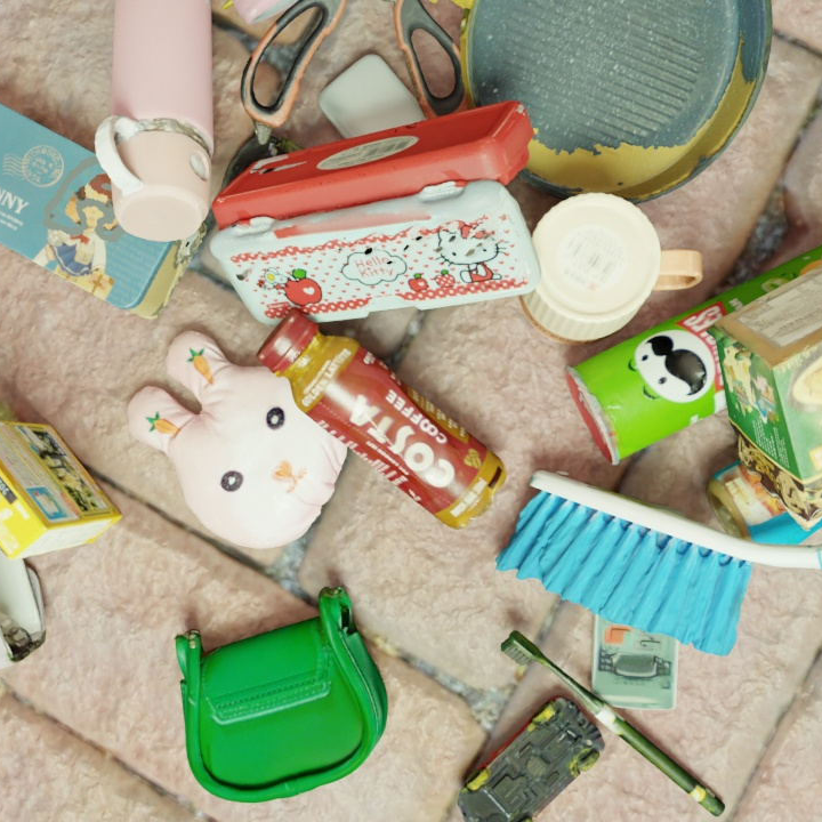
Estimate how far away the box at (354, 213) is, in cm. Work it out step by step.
Opposite edges: (210, 250), (515, 200)
Actual size ≈ 19.0 cm
Size in pixels = √((515 - 210)² + (250 - 200)²) = 309 px
Focal length ≈ 1050 px
Depth = focal length · actual size / size in pixels = 1050 · 19.0 / 309 = 64.6 cm
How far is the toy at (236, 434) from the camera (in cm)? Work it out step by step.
Opposite edges: (168, 346), (317, 517)
Actual size ≈ 15.5 cm
Size in pixels = √((317 - 168)² + (517 - 346)²) = 227 px
Depth = focal length · actual size / size in pixels = 1050 · 15.5 / 227 = 71.7 cm
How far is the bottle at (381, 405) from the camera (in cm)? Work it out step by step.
Opposite edges: (271, 332), (489, 505)
Actual size ≈ 17.9 cm
Size in pixels = √((489 - 271)² + (505 - 332)²) = 278 px
Depth = focal length · actual size / size in pixels = 1050 · 17.9 / 278 = 67.6 cm
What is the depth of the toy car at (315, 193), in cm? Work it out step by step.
Opposite edges: (213, 218), (447, 152)
Actual size ≈ 16.5 cm
Size in pixels = √((447 - 213)² + (218 - 152)²) = 243 px
Depth = focal length · actual size / size in pixels = 1050 · 16.5 / 243 = 71.3 cm
